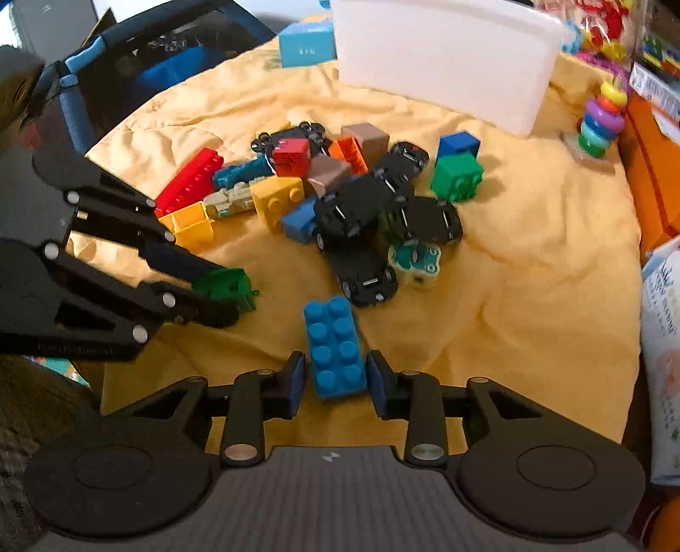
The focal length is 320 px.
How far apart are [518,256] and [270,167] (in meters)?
0.188

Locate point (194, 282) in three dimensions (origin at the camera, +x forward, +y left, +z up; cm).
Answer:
(17.6, 8.5, 0.2)

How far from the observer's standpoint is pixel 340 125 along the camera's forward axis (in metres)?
0.278

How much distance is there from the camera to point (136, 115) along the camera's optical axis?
1.122 ft

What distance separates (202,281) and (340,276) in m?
0.081

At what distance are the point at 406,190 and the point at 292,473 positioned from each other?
176mm

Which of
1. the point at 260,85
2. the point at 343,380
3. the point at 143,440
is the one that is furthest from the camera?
the point at 260,85

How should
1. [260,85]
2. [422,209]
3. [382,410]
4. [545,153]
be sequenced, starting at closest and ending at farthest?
[382,410], [422,209], [545,153], [260,85]

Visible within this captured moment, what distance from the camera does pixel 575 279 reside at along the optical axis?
0.170 metres

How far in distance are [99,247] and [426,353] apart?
266 millimetres

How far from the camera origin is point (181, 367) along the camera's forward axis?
158mm

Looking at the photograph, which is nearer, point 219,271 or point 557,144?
point 219,271

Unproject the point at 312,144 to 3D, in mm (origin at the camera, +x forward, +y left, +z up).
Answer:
(233, 19, 112)

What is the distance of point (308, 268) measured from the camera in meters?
0.193

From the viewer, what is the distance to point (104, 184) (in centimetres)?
14.1

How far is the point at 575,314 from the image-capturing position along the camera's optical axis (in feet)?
0.514

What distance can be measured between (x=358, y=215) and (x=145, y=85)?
0.738 meters

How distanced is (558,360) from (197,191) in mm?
276

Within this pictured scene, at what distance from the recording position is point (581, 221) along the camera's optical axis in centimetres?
20.0

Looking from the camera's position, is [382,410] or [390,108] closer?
[382,410]

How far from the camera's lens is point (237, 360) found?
162 millimetres

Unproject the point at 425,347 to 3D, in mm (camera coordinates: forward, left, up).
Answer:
(159, -46, -33)

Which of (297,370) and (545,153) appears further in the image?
(545,153)
